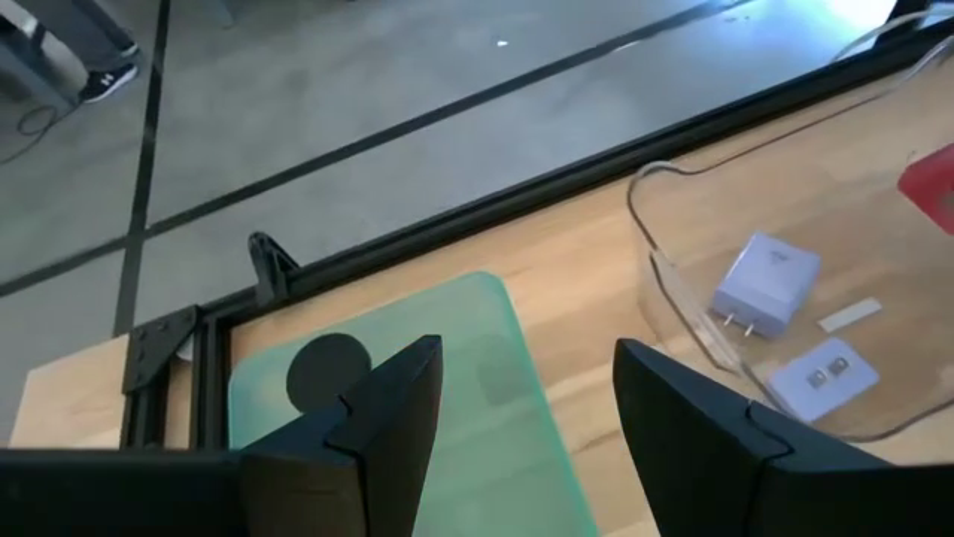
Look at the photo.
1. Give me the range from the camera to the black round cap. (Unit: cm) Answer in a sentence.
The black round cap has a depth from the camera of 25.6 cm.
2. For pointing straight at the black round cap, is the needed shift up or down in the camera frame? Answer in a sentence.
For the jaws to point directly at the black round cap, the camera frame direction is down.
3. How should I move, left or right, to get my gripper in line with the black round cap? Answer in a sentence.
In this image, the black round cap sits on the gripper's left.
